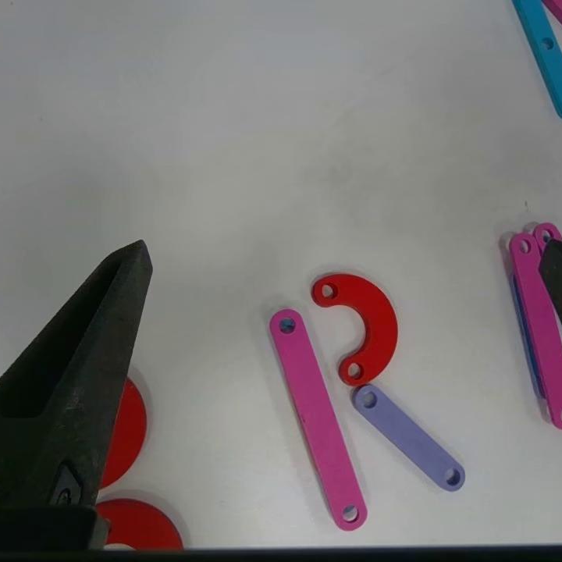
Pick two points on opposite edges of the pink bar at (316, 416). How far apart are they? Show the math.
Physical size ≈ 13.2 cm
Endpoints: (281, 310), (354, 529)
Apparent size = √((354 - 281)² + (529 - 310)²) = 231 px
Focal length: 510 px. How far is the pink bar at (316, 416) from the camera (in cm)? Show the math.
Depth = focal length × physical size / apparent size = 510 × 13.2 / 231 = 29.1 cm
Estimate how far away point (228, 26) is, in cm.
32.8
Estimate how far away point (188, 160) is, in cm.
30.7
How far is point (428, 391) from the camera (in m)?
0.32
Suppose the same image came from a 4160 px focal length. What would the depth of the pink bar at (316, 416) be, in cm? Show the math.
Depth = focal length × physical size / apparent size = 4160 × 13.2 / 231 = 237.7 cm
